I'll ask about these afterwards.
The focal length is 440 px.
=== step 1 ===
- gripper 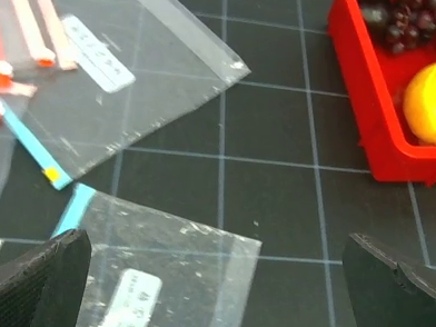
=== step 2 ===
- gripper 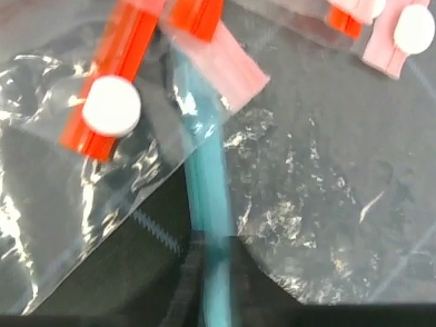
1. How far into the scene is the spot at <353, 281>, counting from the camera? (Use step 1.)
0.135 m
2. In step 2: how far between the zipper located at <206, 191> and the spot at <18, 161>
0.059 m
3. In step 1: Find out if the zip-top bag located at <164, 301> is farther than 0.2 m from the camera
yes
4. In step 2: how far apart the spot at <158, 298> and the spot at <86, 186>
0.062 m
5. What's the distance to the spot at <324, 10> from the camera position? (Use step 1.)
0.619 m
